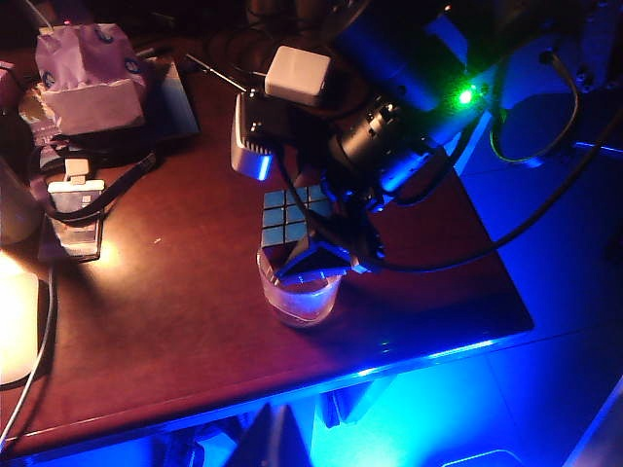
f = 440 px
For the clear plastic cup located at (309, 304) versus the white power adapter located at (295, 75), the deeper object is the white power adapter.
